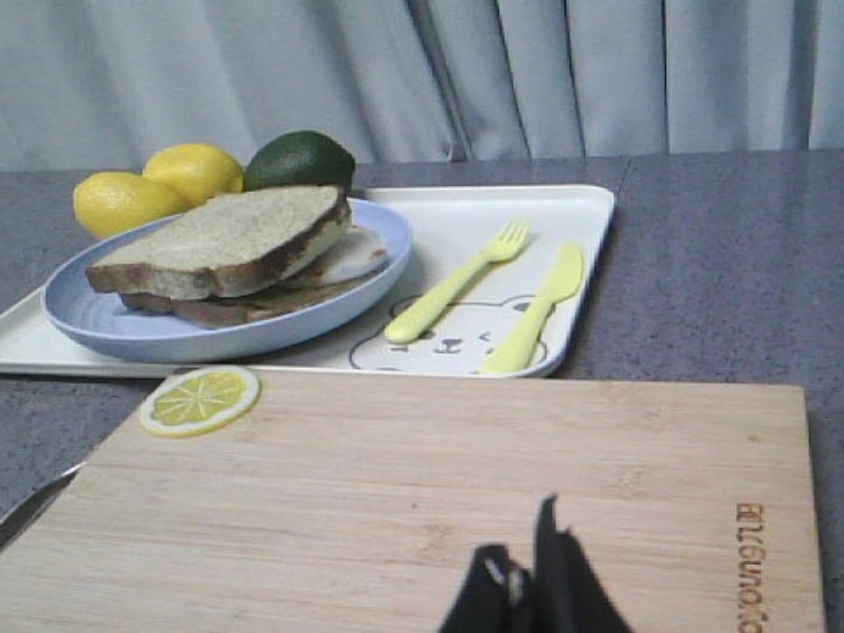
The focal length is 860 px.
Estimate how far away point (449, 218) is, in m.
0.651
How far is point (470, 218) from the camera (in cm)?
64.6
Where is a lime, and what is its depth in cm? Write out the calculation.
Pixel: (305, 157)
Edge pixels: (252, 159), (354, 161)
Apparent span = √((354 − 252)² + (161 − 159)²) = 102 px
Real span ≈ 7.4 cm
Distance = focal length × real span ÷ apparent span = 860 × 7.4 ÷ 102 = 62.4 cm
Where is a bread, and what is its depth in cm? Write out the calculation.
Pixel: (234, 245)
Edge pixels: (140, 292), (343, 191)
Apparent span = √((343 − 140)² + (292 − 191)²) = 227 px
Real span ≈ 13.3 cm
Distance = focal length × real span ÷ apparent span = 860 × 13.3 ÷ 227 = 50.4 cm
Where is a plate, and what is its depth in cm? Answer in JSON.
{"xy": [94, 319], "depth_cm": 52.6}
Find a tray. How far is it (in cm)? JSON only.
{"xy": [454, 222], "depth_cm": 64.3}
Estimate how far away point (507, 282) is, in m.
0.548
